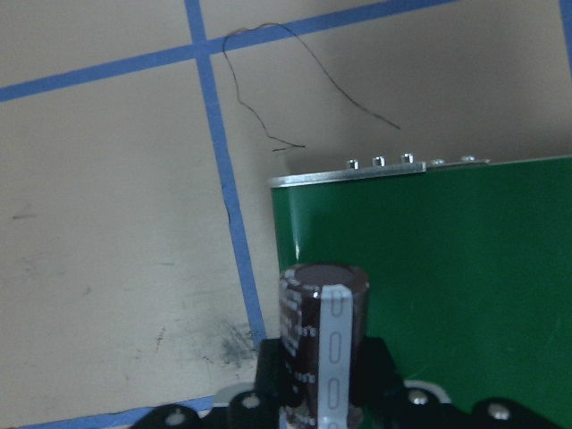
Prompt: Find the distance between the surface at column 273, row 171 and the camera. Use cm. A rough figure will do. Say it as you would aloud.
Response: twenty-eight centimetres

Prompt: Find the distance between the surface at column 534, row 257 and the camera. Use cm. A rough figure will do. Say it as you would aloud.
Response: twenty-two centimetres

Prompt: Find the distance between the surface at column 29, row 156 and the camera. Use cm. A rough figure will do. Say it as you would aloud.
Response: twenty-nine centimetres

Prompt: Find the distance between the surface at column 7, row 346 and the camera. Use cm. A rough figure will do. Say it as you would aloud.
Response: thirty centimetres

Prompt: Find the distance between the surface at column 498, row 206 and the camera. Use cm. A rough figure will do. Say it as you would aloud.
Response: twenty-one centimetres

Prompt: Find the distance between the surface at column 169, row 415 and the camera. Use cm. A rough figure will do. Say it as you would aloud.
Response: ten centimetres

